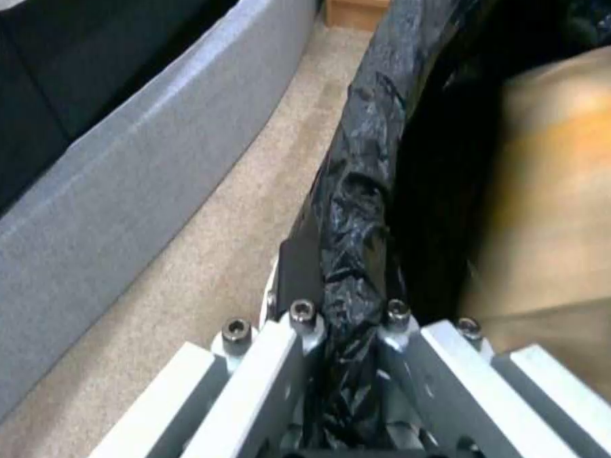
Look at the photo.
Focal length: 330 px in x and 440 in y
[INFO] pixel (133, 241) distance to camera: 50.0 cm
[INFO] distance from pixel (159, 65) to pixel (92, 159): 15.4 cm
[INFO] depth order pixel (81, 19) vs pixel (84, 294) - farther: Pixel (84, 294)
